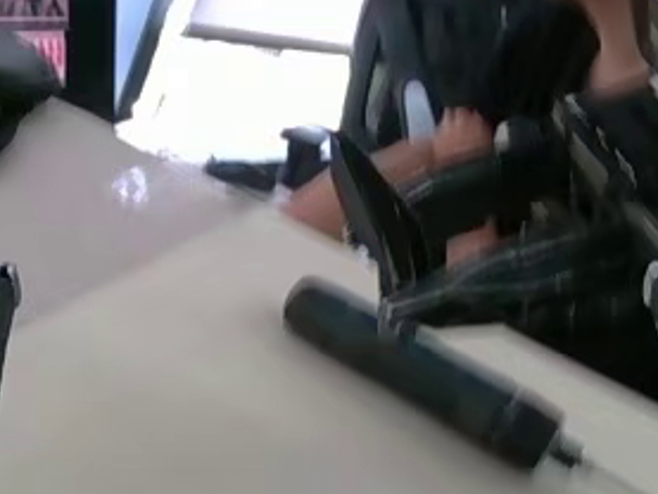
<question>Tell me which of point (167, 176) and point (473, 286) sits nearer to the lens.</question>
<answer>point (473, 286)</answer>
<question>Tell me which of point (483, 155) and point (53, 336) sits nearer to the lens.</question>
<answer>point (483, 155)</answer>
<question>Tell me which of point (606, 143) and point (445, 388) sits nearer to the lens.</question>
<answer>point (606, 143)</answer>
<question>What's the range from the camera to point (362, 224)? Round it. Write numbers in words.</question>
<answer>thirty-one centimetres</answer>
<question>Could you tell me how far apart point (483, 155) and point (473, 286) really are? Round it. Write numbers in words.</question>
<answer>six centimetres</answer>
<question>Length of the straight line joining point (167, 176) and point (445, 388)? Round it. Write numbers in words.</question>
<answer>thirty-one centimetres</answer>
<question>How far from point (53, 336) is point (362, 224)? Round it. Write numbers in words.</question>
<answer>twenty-one centimetres</answer>
